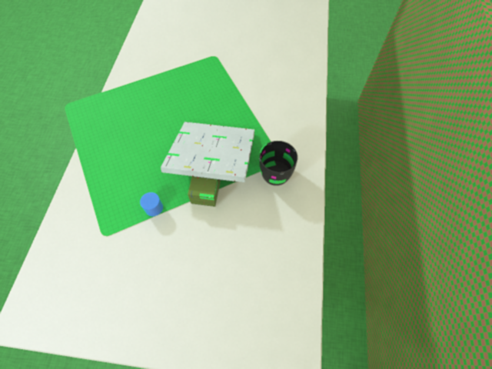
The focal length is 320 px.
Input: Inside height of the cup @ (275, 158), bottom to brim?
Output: 59 mm
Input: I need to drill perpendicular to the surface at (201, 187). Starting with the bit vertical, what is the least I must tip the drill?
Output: 0°
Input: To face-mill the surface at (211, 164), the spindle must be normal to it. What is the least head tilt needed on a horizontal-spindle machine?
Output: 69°
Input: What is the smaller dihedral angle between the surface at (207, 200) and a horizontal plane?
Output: 88°
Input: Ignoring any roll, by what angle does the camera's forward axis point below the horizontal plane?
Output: 62°
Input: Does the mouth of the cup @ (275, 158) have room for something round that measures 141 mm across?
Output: nope
